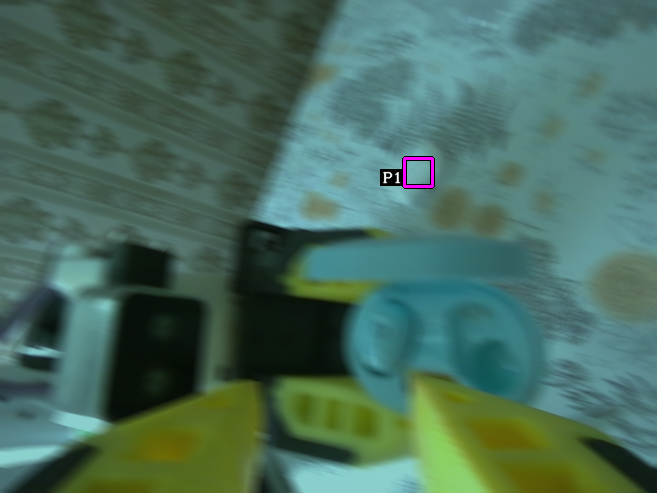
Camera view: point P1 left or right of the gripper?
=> right
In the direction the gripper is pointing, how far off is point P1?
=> 28.4cm
